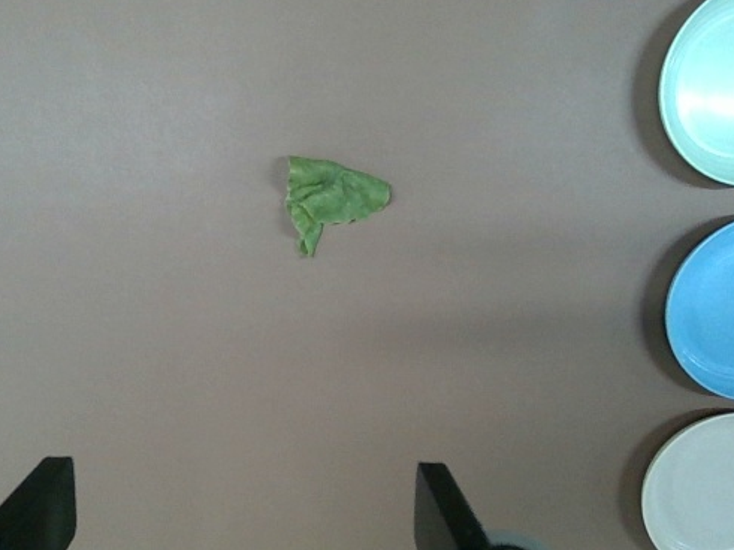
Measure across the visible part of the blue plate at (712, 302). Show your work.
Real span ≈ 16.5 cm
Edges: (710, 235), (710, 390)
Span in pixels = 390 − 235 = 155 px
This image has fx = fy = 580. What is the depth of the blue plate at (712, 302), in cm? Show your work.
Distance = focal length × real span ÷ span in pixels = 580 × 16.5 ÷ 155 = 61.7 cm
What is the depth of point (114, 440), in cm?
65.9
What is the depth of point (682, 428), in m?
0.632
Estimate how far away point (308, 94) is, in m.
0.590
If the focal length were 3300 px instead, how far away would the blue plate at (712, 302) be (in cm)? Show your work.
Distance = focal length × real span ÷ span in pixels = 3300 × 16.5 ÷ 155 = 351.3 cm
